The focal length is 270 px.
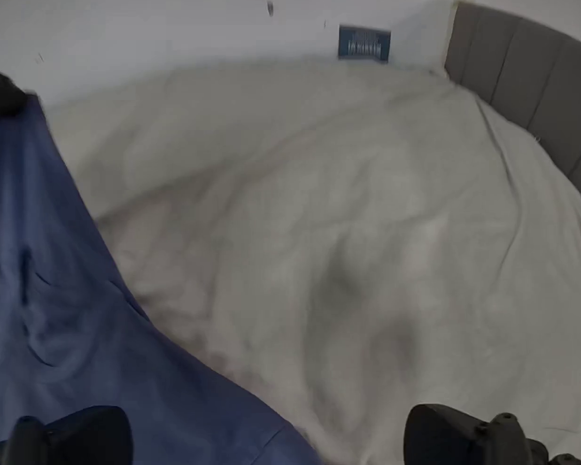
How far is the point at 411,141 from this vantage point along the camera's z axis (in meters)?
0.343

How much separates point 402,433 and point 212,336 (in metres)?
0.155

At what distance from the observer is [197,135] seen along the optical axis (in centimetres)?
36.8

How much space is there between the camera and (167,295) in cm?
20.2

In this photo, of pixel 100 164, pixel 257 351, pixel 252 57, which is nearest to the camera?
pixel 257 351

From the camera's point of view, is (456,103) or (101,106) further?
(101,106)

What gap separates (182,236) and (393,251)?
0.194 meters

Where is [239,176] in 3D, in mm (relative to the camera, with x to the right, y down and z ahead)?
(-55, -64, 292)

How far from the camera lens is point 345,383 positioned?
0.515ft

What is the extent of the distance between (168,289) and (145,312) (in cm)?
2.9

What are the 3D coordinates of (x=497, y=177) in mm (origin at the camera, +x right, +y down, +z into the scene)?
(288, -90, 301)

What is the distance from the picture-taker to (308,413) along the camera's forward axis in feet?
0.474

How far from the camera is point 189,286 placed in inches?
8.13

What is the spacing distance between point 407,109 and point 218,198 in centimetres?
36.4

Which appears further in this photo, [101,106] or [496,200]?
[101,106]

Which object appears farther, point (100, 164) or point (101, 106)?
point (101, 106)

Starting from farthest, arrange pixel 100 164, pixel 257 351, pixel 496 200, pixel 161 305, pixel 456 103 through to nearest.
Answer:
pixel 456 103
pixel 100 164
pixel 496 200
pixel 161 305
pixel 257 351

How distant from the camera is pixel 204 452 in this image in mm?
120

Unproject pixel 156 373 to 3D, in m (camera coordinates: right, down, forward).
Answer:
(-0.095, 0.097, 0.153)

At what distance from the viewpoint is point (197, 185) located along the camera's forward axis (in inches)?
11.33

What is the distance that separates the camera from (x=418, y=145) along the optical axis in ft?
1.107

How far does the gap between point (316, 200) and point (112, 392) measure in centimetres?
24.4

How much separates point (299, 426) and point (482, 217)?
0.280 m
